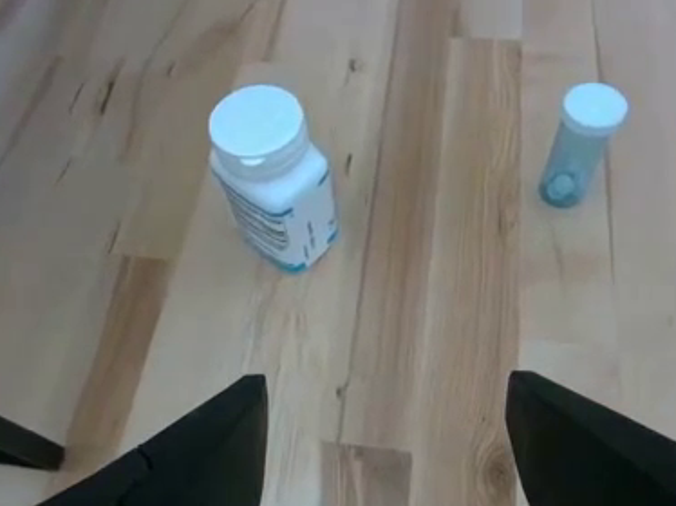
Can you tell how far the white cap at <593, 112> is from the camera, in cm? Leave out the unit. 25.1
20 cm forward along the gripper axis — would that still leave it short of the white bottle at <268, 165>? No
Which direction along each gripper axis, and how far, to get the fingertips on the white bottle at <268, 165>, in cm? left 3.6, up 2.6, forward 14.0
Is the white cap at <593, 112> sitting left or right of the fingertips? right
